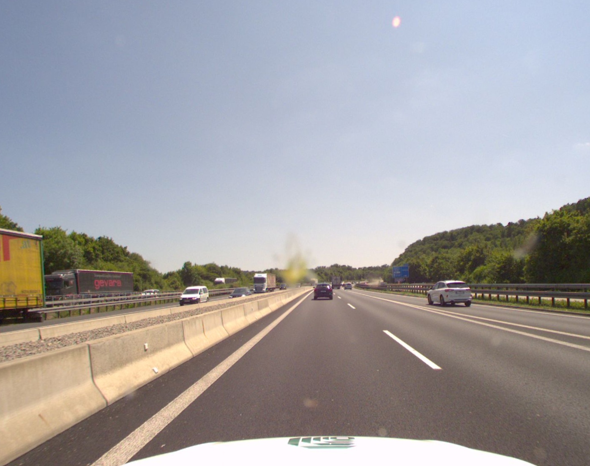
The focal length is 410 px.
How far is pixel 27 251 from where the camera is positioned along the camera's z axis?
16566 mm

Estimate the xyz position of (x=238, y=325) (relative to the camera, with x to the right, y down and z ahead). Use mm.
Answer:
(-1891, 3150, 13762)

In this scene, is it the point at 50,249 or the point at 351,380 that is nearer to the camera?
the point at 351,380

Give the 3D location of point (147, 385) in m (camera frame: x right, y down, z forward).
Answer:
(-2.30, 2.38, 6.34)

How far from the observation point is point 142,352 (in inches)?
264

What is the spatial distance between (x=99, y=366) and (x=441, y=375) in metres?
5.13

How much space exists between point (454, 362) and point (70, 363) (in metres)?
6.30

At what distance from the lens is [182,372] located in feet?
23.6

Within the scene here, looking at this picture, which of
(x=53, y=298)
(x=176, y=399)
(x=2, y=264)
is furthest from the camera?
(x=53, y=298)

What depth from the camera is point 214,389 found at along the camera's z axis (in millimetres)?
5910

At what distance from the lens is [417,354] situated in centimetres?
834

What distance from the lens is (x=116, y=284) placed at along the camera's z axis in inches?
2146

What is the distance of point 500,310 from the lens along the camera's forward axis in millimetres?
20912

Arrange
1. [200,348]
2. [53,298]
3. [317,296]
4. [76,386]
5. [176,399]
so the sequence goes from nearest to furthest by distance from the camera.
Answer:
[76,386] < [176,399] < [200,348] < [53,298] < [317,296]

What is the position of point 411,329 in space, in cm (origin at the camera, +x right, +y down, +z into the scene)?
(382, 313, 1291)

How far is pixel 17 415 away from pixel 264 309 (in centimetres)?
1678

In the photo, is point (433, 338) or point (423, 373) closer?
point (423, 373)

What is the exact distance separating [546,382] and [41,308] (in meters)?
18.0

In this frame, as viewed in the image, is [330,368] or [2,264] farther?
[2,264]

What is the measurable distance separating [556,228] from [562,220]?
53.5 inches

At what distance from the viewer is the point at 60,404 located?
14.7 feet

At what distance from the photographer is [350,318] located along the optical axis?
57.7 feet

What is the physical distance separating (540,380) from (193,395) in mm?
5192
